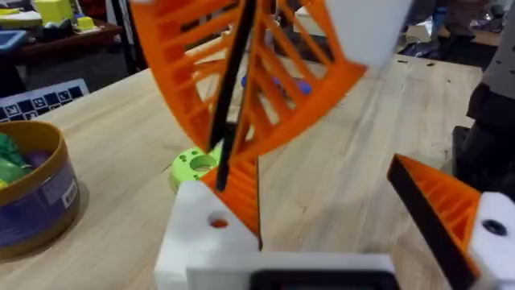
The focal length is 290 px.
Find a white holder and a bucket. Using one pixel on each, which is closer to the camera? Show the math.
White holder: at (204, 241), depth: about 9.9 cm
Bucket: at (33, 193), depth: about 28.9 cm
Compare the depths: 9.9 < 28.9
Closer: white holder
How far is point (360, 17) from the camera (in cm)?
9.4
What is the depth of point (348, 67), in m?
0.103
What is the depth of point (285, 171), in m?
0.439
